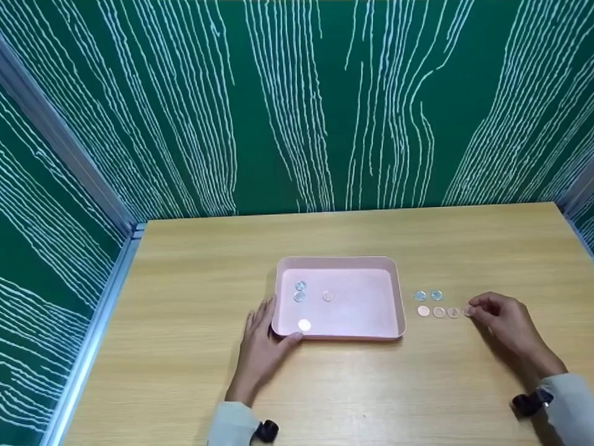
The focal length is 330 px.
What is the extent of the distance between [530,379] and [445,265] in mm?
253

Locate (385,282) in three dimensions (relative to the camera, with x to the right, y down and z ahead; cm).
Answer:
(20.0, 13.4, 73.5)

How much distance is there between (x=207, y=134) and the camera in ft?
2.34

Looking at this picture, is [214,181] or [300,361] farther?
[214,181]

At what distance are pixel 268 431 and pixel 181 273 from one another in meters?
0.40

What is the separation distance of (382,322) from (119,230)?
0.75m

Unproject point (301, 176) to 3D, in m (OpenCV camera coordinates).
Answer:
(0.011, -0.114, 0.807)

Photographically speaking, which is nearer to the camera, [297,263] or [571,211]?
[297,263]

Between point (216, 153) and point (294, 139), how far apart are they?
18.4cm

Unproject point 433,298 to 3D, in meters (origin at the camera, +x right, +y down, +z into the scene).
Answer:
(0.299, 0.165, 0.709)

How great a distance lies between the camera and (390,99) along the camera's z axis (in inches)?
25.30

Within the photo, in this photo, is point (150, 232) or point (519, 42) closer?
point (519, 42)

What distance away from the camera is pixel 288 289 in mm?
749

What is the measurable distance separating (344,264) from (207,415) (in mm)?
406

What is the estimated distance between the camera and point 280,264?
76.0cm

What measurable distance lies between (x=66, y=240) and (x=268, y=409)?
1.859 feet

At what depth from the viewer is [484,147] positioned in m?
0.73

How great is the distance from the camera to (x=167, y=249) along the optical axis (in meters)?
0.85

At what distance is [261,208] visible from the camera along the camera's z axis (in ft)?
2.99

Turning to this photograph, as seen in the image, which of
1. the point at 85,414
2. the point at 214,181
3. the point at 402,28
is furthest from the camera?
the point at 214,181

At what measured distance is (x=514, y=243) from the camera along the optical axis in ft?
2.49

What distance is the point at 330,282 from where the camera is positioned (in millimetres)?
747

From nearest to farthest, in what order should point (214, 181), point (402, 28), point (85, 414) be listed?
point (402, 28) < point (85, 414) < point (214, 181)
